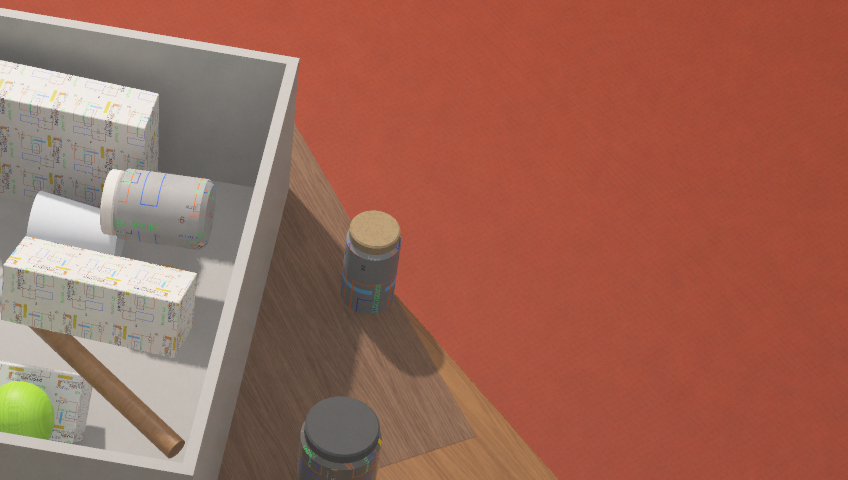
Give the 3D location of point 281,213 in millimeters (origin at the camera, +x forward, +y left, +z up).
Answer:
(2635, 172, 32)

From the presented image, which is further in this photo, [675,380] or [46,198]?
[675,380]

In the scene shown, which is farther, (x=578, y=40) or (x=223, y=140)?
(x=578, y=40)

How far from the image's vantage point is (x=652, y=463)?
325.0 centimetres

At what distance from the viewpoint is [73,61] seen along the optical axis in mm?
2554

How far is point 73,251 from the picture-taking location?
231.5 centimetres

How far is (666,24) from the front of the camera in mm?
3902

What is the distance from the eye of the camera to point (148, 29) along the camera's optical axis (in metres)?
3.759

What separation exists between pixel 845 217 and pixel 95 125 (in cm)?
156.8

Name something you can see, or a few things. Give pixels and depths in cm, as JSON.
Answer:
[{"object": "jar", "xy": [158, 208], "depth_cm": 243.9}]

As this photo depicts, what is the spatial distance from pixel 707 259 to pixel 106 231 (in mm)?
1347

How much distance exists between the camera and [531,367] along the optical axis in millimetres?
3349

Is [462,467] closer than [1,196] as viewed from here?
Yes

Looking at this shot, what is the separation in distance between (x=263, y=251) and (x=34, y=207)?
27.1cm

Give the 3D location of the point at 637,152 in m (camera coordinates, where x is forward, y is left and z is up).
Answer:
(3.681, -0.361, 0.148)

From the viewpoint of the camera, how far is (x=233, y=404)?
7.954 feet

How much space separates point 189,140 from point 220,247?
13.7 centimetres

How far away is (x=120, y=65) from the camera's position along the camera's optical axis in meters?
2.548
